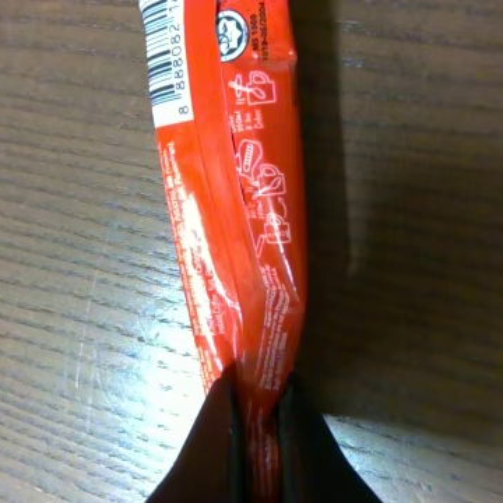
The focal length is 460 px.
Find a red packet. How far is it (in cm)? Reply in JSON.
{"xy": [220, 42], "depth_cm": 7.5}
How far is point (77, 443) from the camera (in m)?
0.119
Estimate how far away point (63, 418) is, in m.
0.118
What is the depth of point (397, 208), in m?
0.089
